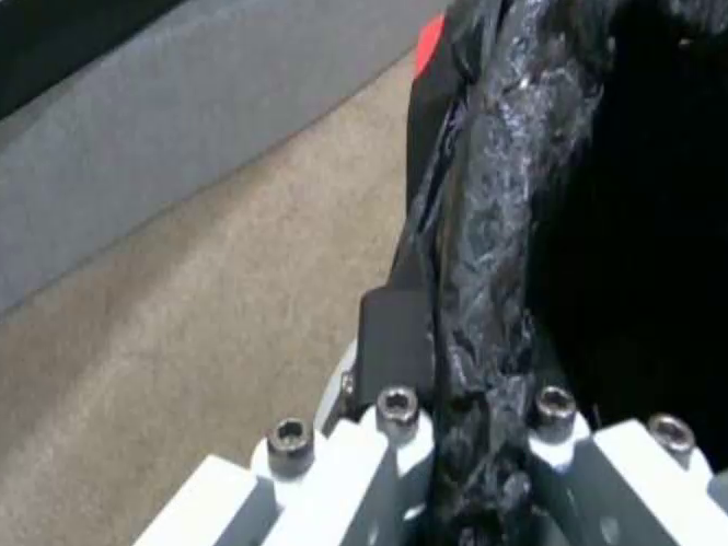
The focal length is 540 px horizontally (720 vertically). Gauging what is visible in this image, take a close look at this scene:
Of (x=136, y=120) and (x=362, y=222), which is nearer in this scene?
(x=136, y=120)

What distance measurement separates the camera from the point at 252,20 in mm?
569

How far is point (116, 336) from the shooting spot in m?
0.542

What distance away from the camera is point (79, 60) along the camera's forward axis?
1.450 feet

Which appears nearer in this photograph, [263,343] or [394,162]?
[263,343]

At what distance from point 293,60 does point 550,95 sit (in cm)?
57.2

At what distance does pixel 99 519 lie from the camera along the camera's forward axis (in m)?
0.458

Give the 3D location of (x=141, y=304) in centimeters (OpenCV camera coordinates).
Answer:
(-22.9, 2.5, 56.5)

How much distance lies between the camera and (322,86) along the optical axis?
0.716 m

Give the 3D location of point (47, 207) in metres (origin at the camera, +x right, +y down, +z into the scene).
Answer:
(-0.286, -0.045, 0.498)

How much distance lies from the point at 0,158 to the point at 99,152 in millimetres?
85

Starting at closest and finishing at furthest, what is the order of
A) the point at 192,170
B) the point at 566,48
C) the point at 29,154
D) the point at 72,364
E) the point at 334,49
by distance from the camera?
the point at 566,48, the point at 29,154, the point at 72,364, the point at 192,170, the point at 334,49

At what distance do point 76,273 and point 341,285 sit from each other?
0.909 ft

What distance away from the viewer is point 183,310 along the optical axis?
57.0cm

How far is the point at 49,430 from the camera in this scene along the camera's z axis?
19.24 inches

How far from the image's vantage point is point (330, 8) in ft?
2.139

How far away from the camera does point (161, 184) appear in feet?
1.935

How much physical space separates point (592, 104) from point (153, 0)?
1.500ft

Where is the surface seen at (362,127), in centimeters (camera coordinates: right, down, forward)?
(0.0, -15.3, 75.6)

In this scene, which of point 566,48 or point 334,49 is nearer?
point 566,48

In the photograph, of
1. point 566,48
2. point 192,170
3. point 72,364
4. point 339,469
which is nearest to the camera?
point 339,469

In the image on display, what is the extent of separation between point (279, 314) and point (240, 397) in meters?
0.085

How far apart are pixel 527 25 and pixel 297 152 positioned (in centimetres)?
61.4
